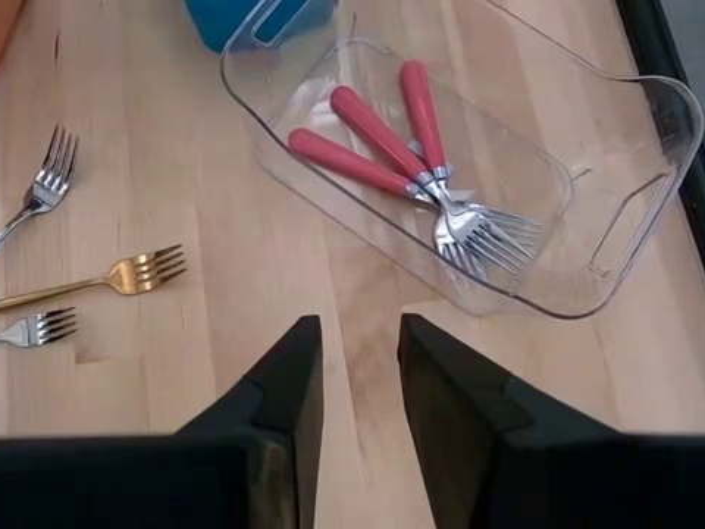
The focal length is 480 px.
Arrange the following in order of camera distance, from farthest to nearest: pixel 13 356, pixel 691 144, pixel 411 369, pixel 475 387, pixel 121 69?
pixel 691 144
pixel 121 69
pixel 13 356
pixel 411 369
pixel 475 387

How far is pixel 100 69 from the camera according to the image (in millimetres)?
362

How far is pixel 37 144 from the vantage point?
1.119ft

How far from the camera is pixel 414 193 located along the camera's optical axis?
362 mm

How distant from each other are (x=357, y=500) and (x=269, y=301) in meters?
0.147

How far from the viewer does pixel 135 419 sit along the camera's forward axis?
12.23 inches

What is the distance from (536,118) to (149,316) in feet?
1.124

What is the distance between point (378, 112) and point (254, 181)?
0.376ft

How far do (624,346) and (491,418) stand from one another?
14.15 inches

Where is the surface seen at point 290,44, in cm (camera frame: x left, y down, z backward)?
(5.2, -18.1, -39.0)

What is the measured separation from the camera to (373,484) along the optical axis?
325mm

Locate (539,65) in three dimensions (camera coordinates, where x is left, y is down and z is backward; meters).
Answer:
(-0.156, -0.168, -0.418)

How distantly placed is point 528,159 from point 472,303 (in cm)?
12.9

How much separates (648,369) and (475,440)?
0.365 m

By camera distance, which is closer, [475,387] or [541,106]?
[475,387]

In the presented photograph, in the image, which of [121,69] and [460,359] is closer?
[460,359]

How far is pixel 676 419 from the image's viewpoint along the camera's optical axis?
1.197 ft

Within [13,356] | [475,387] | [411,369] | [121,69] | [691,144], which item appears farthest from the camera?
[691,144]

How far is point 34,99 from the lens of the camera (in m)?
0.349

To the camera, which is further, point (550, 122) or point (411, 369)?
point (550, 122)

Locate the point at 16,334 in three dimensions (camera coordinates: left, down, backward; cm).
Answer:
(23.3, 4.8, -30.7)

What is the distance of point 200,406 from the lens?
31.9cm

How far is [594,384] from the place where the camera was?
1.188 ft
